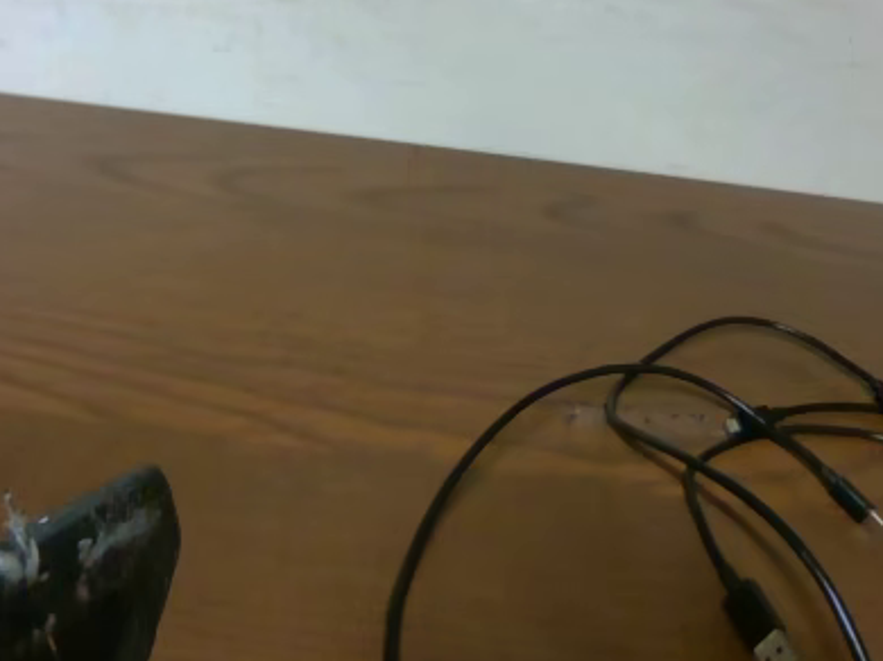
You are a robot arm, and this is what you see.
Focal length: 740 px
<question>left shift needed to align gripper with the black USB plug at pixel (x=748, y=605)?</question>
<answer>no</answer>
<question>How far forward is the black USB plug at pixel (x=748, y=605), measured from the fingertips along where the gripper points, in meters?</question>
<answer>0.121m</answer>
